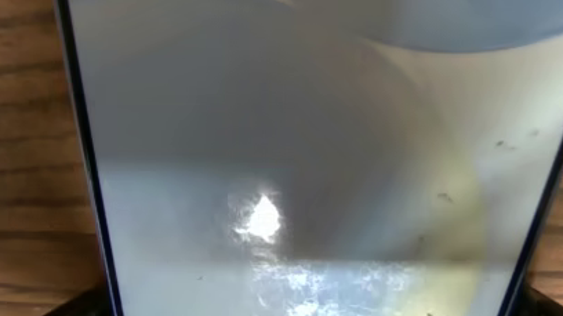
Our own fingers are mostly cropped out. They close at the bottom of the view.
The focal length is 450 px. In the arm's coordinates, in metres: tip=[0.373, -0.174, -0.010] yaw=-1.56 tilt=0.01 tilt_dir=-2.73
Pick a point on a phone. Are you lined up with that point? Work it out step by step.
Phone: pixel (338, 57)
Spot straight below the gripper: (290, 314)
Gap right in the image ≈ 0.008 m
Gap up in the image ≈ 0.056 m
Image right, in the arm's axes = (cos(yaw), sin(yaw)) = (cos(-1.56), sin(-1.56)) = (0.011, -1.000)
Image up, in the arm's axes = (-sin(yaw), cos(yaw)) = (1.000, 0.011)
Move = gap right · image right + gap up · image up = 0.008 · (0.011, -1.000) + 0.056 · (1.000, 0.011) = (0.056, -0.007) m
Target = tip + move = (0.373, -0.174) + (0.056, -0.007) = (0.429, -0.181) m
Distance to move = √(0.056² + (-0.007)²) = 0.056 m
Lined up (within 0.02 m)? 0.056 ≥ 0.02, so no
